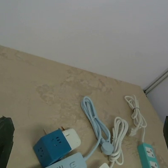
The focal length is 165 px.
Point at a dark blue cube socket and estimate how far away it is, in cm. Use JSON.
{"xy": [48, 148], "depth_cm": 36.5}
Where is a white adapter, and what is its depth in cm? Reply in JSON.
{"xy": [70, 138], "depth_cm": 46.3}
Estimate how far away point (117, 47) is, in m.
0.736
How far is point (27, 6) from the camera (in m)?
0.520
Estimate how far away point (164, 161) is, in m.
0.633
